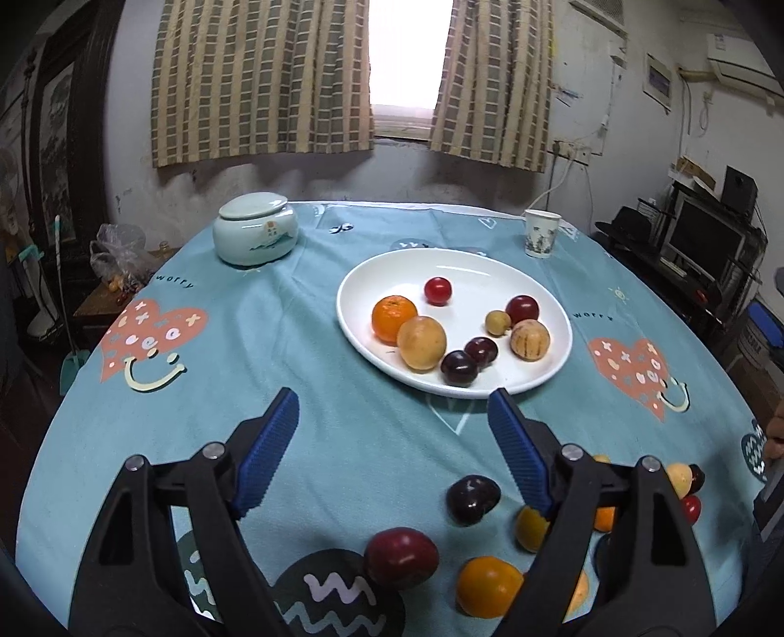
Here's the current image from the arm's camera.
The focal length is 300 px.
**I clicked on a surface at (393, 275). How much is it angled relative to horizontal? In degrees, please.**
30

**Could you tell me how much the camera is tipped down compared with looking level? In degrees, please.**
38

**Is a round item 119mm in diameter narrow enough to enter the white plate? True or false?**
true

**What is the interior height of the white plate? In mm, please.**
30

